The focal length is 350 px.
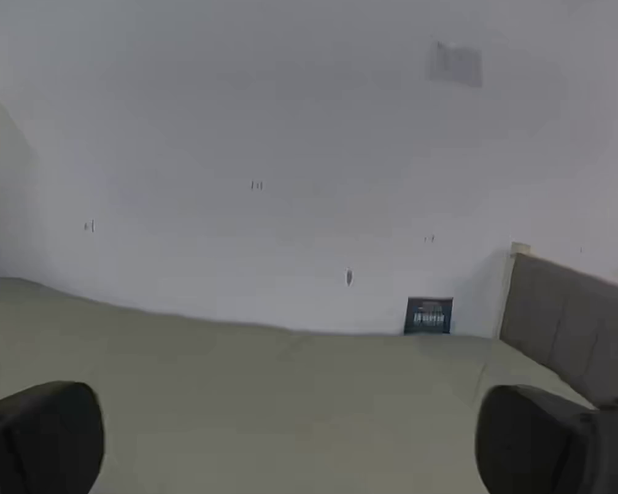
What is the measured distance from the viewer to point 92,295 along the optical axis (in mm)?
1167

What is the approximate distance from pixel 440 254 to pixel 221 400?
864 millimetres

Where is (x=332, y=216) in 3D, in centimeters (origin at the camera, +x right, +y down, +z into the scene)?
(7.9, -9.9, 114.9)

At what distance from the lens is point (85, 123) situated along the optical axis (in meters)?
1.066

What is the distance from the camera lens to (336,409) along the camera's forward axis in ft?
2.291

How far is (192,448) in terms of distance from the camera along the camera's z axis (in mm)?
518

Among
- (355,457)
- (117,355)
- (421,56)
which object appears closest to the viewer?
(355,457)

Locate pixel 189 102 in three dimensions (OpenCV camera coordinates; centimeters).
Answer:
(-40.4, -48.5, 106.9)

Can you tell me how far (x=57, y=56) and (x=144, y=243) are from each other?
0.865m

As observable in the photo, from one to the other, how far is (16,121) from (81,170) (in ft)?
1.469

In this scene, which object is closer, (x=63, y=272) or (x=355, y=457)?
(x=355, y=457)

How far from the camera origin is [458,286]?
1195mm

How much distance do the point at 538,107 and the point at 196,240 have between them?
4.521 feet

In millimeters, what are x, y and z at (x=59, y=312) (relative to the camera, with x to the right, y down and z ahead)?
(-805, 228, 938)

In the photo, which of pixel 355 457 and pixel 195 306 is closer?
pixel 355 457

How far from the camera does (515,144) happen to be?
111.9 centimetres

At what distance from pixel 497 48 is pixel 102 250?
1671 mm

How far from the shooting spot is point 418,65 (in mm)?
1072

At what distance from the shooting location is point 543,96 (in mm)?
1089

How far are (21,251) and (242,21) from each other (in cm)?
127.9

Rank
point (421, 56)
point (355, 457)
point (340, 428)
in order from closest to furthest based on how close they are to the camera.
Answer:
point (355, 457) < point (340, 428) < point (421, 56)

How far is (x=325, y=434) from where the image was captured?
1.994 ft
